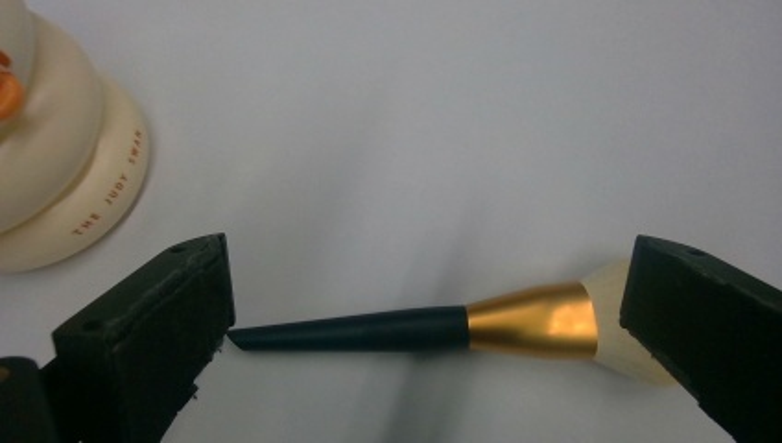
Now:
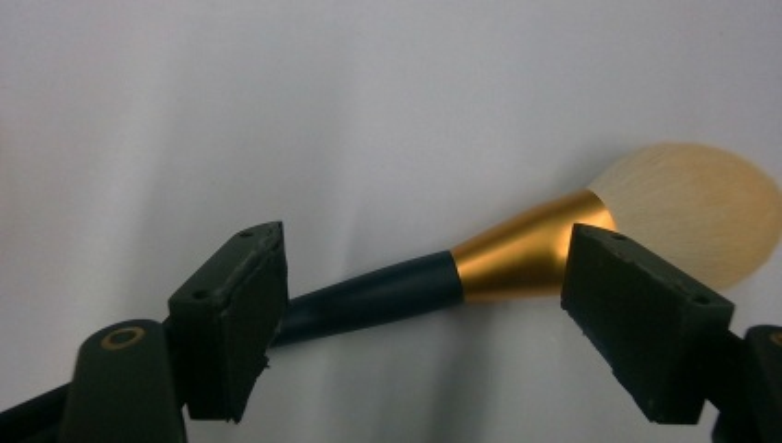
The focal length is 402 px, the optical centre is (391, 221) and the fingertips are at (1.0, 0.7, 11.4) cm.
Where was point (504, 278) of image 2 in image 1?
[504, 336]
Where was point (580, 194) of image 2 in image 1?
[572, 284]
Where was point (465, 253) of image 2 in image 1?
[477, 310]
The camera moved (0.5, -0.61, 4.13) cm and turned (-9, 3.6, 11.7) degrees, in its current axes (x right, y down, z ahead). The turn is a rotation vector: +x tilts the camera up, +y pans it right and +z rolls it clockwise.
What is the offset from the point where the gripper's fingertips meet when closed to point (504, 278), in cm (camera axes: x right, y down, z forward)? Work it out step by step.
Same point in image 1: (504, 336)
Lens distortion: small
Without the rotation = (504, 336) rotated by (9, -3.6, -11.7) degrees = (488, 248)
Disparity in y = 248 - 278 = -30 px
Pixels from centre = 248 - 221 = 27 px
Depth = (focal length × move down - pixels from centre × move ahead) / disparity = (402 × (-0.61) - 27 × 4.13) / (-30) = (-245.22 - 111.51) / (-30) = -356.73 / (-30) = 11.9 cm
Right of the camera = (x - centre x) × depth / focal length = (504 - 391) × 11.9 / 402 = 3.3 cm
Down from the camera = (y - centre y) × depth / focal length = (278 - 221) × 11.9 / 402 = 1.7 cm
From the fingertips = (right, down, depth) - fingertips = (3.3, 1.7, 11.9) - (1.0, 0.7, 11.4) = (2.3, 1.0, 0.5) cm
Would closing now pinch that exact spot? maybe
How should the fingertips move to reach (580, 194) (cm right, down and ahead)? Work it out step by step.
Same point in image 1: (572, 284)
Lens distortion: small
Without the rotation = (572, 284) rotated by (9, -3.6, -11.7) degrees = (544, 186)
Disparity in x = 544 - 580 = -36 px
Pixels from centre = 544 - 391 = 153 px
Depth = (focal length × move right - pixels from centre × move ahead) / disparity = (402 × 0.5 - 153 × 4.13) / (-36) = (201 - 631.89) / (-36) = -430.89 / (-36) = 12.0 cm
Right of the camera = (x - centre x) × depth / focal length = (580 - 391) × 12.0 / 402 = 5.6 cm
Down from the camera = (y - centre y) × depth / focal length = (194 - 221) × 12.0 / 402 = -0.8 cm
From the fingertips = (right, down, depth) - fingertips = (5.6, -0.8, 12.0) - (1.0, 0.7, 11.4) = (4.6, -1.5, 0.6) cm
Would closing now pinch that exact spot? maybe
